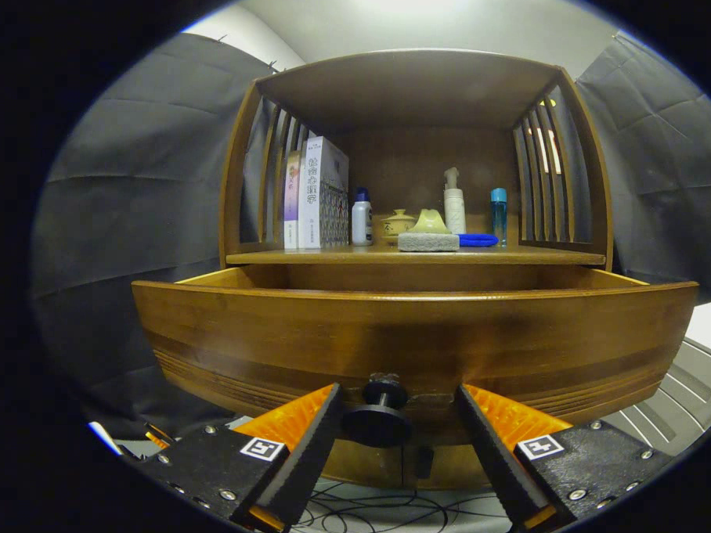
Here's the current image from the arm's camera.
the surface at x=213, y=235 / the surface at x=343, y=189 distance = 592 millimeters.
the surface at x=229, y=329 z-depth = 159 millimeters.
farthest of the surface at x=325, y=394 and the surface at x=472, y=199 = The surface at x=472, y=199.
